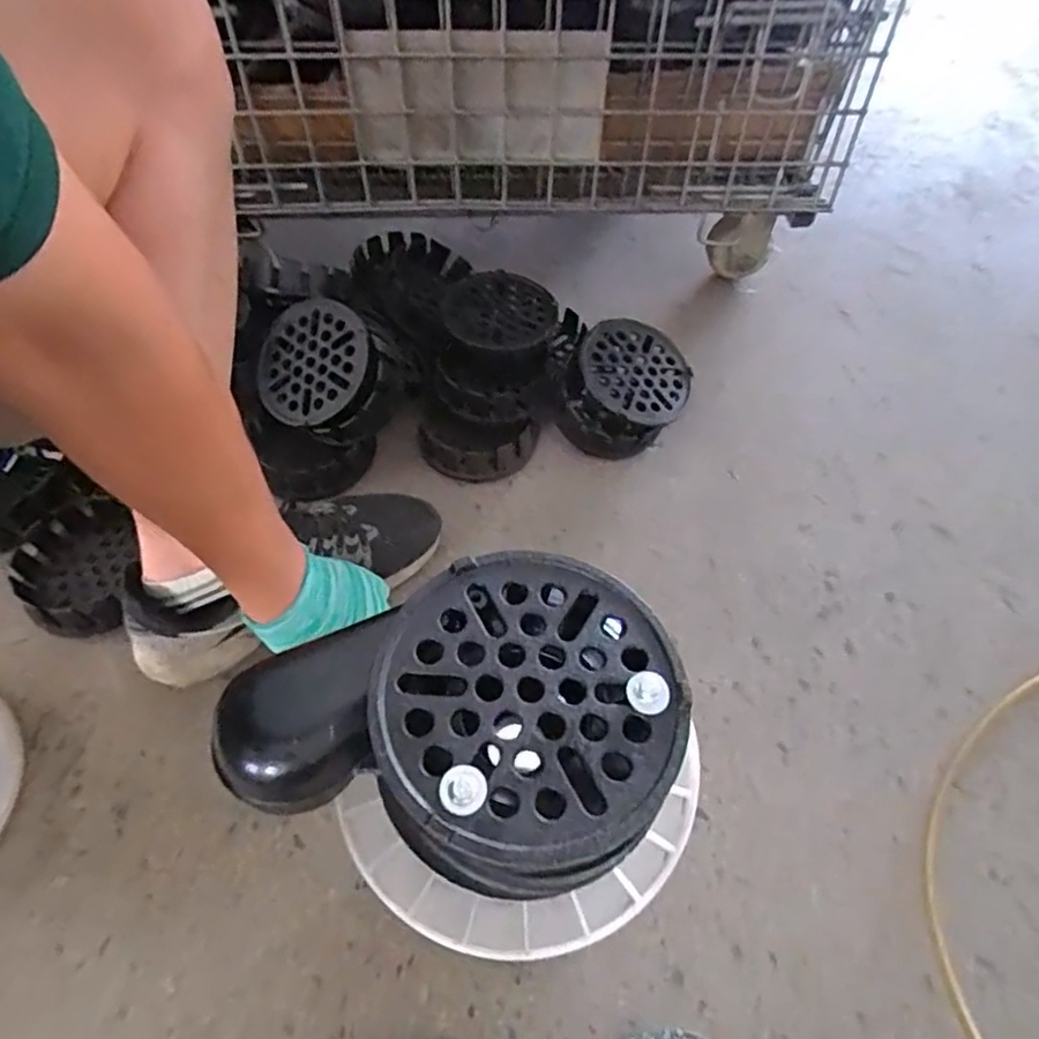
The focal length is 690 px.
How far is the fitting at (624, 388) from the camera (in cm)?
77.5
